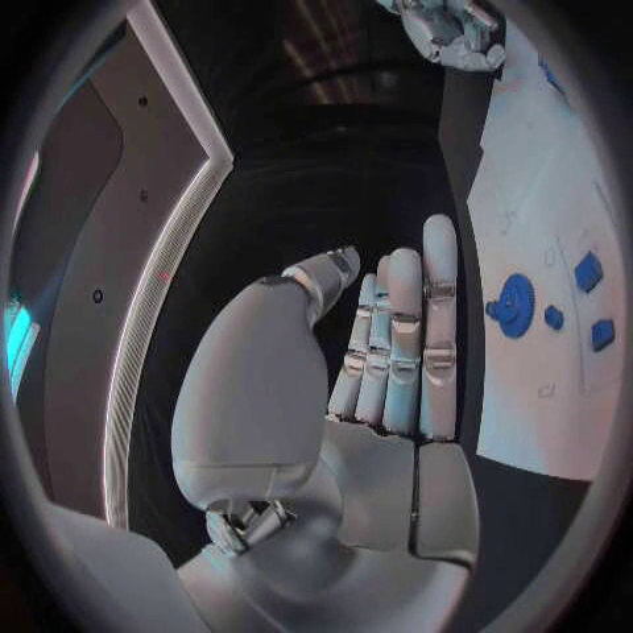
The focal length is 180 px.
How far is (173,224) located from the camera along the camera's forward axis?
141.4 centimetres

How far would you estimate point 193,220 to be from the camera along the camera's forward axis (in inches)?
60.03

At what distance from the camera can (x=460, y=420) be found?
0.249 metres

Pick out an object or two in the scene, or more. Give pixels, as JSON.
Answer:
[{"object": "gear", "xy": [513, 305]}]
